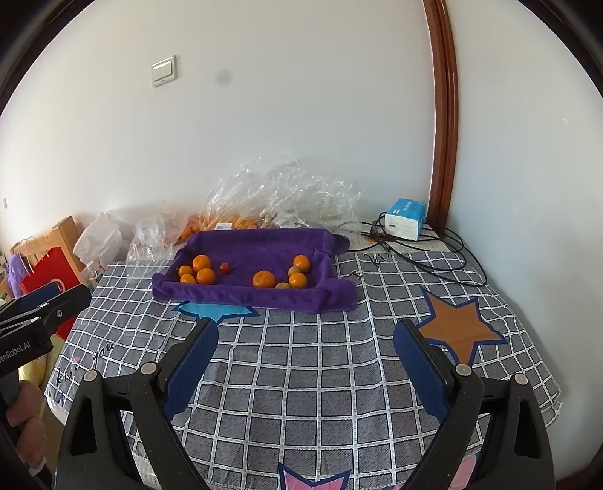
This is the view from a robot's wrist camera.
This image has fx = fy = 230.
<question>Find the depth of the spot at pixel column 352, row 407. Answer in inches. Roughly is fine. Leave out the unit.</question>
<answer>9</answer>
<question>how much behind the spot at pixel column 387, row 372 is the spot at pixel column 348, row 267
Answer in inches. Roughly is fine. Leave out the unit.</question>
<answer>8</answer>
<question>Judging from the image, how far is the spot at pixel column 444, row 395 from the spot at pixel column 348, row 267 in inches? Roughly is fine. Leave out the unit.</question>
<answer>16</answer>
